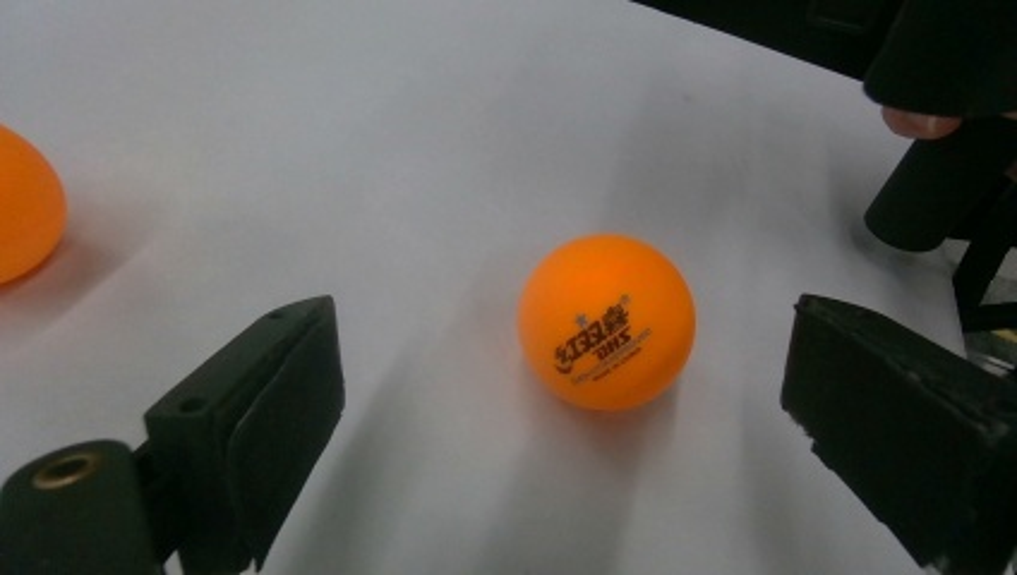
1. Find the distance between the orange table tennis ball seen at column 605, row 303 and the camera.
102 millimeters
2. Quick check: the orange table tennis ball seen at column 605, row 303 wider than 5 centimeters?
No
